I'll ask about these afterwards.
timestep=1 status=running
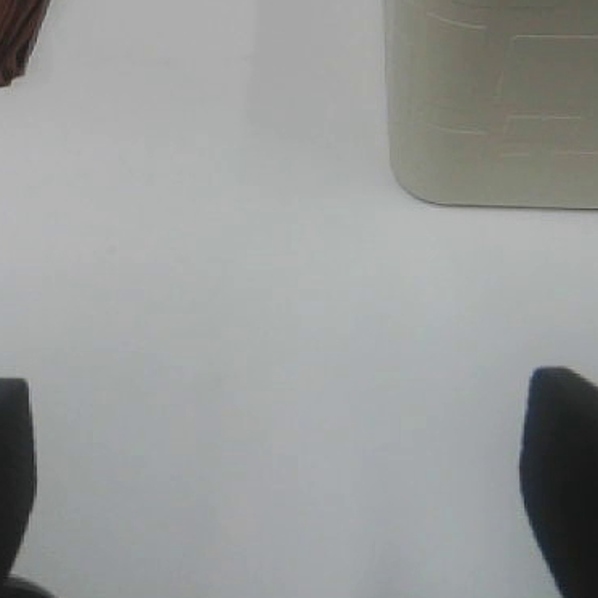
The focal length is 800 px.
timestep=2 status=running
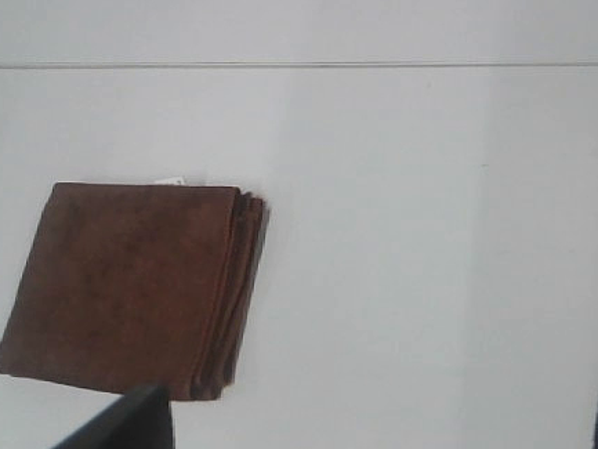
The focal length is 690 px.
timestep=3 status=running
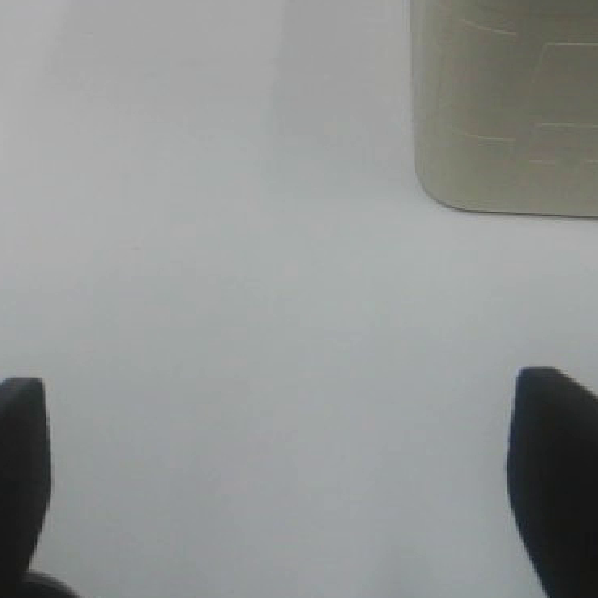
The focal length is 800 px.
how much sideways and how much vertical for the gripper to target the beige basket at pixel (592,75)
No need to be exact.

right by 15 centimeters and up by 0 centimeters

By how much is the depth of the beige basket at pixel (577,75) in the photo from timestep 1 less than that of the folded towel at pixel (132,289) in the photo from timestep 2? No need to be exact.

12 centimeters

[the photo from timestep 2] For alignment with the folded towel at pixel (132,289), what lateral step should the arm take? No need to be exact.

left by 17 centimeters

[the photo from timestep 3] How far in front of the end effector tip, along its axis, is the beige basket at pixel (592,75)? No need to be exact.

~26 centimeters

